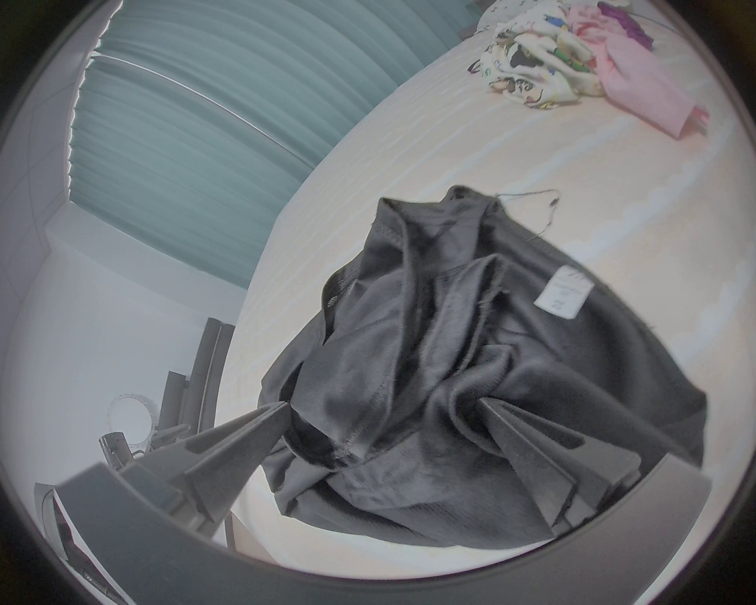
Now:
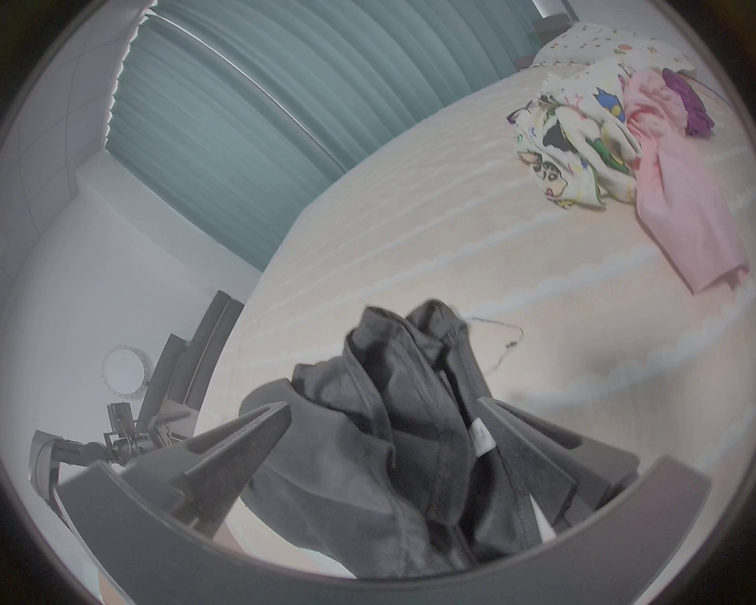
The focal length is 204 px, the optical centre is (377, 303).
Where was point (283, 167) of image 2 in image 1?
[251, 178]
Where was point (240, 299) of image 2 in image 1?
[232, 321]
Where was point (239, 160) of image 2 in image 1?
[206, 180]
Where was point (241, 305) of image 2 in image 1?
[233, 326]
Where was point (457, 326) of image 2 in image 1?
[491, 206]
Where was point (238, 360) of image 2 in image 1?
[242, 367]
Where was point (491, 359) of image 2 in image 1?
[540, 220]
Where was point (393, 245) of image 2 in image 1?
[390, 187]
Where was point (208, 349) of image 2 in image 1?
[210, 378]
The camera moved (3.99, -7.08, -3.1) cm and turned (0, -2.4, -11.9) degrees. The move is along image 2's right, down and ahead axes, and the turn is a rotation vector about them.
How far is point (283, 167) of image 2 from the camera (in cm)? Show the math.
Match in image 1: (251, 178)
Lens distortion: too large to triangulate
Depth ≈ 129.6 cm
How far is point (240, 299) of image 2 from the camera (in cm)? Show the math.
Match in image 1: (232, 321)
Lens distortion: too large to triangulate
Depth ≈ 201.8 cm
